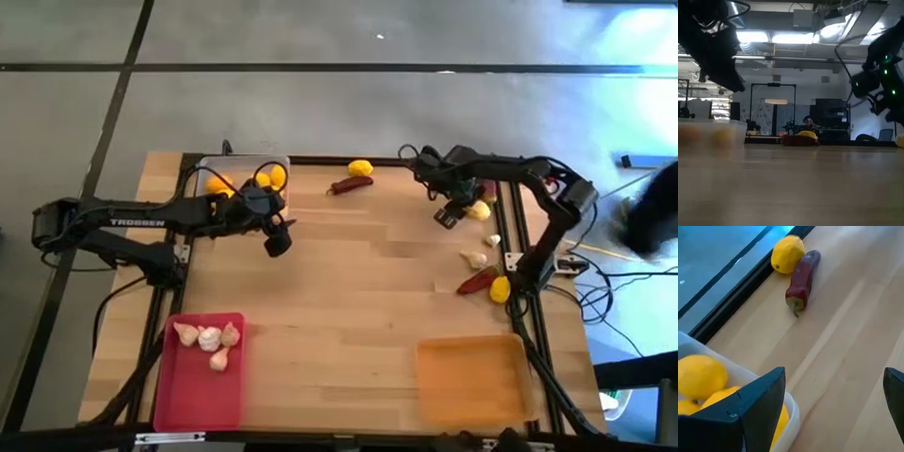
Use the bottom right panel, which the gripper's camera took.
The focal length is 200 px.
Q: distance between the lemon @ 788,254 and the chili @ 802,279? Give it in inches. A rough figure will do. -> 2
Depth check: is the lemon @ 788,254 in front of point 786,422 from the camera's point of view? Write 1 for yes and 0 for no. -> 0
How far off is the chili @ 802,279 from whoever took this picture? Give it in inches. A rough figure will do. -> 12
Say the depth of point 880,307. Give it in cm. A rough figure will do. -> 28
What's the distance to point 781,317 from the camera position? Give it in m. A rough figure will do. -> 0.31
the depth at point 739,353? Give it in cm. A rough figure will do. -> 30
